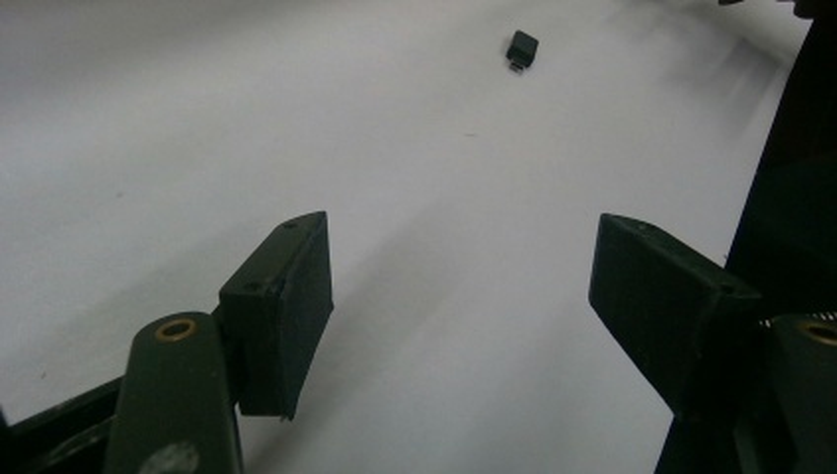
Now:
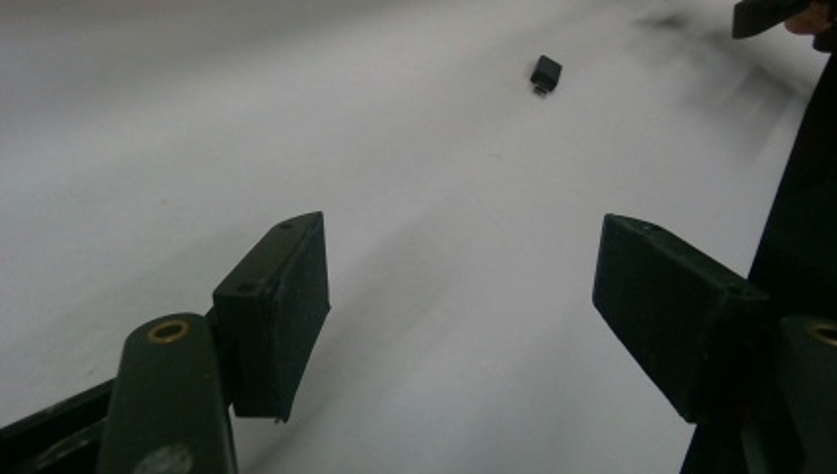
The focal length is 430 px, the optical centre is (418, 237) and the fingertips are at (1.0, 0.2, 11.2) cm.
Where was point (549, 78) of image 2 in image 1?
[526, 53]
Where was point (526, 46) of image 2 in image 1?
[501, 21]
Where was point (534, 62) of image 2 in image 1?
[510, 37]
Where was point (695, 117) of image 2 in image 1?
[680, 93]
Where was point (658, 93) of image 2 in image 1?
[641, 69]
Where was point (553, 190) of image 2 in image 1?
[535, 172]
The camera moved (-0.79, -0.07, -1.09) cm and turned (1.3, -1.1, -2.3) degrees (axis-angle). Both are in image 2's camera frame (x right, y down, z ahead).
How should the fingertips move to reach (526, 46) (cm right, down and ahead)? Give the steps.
Same point in image 1: (501, 21)
Lens distortion: small
With the camera's turn undone = (501, 21) rotated by (-1.3, 1.1, 2.3) degrees = (517, 36)
Disparity in y = 36 − 46 = -10 px
Pixels from centre = 36 − 237 = -201 px
Depth = (focal length × move down − pixels from centre × move ahead) / disparity = (430 × (-0.07) − (-201) × (-1.09)) / (-10) = (-30.1 − 219.09) / (-10) = -249.19 / (-10) = 24.9 cm
Right of the camera = (x − centre x) × depth / focal length = (526 − 418) × 24.9 / 430 = 6.3 cm
Down from the camera = (y − centre y) × depth / focal length = (46 − 237) × 24.9 / 430 = -11.1 cm
Offset = (right, down, depth) − fingertips = (6.3, -11.1, 24.9) − (1.0, 0.2, 11.2) = (5.3, -11.3, 13.7) cm
Would closing now pinch that exact spot? no
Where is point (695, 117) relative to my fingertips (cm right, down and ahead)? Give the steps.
Same point in image 1: (680, 93)
Lens distortion: small
With the camera's turn undone = (680, 93) rotated by (-1.3, 1.1, 2.3) degrees = (695, 113)
Disparity in y = 113 − 117 = -4 px, too small to triangulate
Estimated depth ≈ 28.1 cm
Right of the camera ≈ 18.3 cm
Down from the camera ≈ -7.9 cm
Offset = (right, down, depth) − fingertips = (18.3, -7.9, 28.1) − (1.0, 0.2, 11.2) = (17.3, -8.1, 16.9) cm
Would closing now pinch that exact spot? no
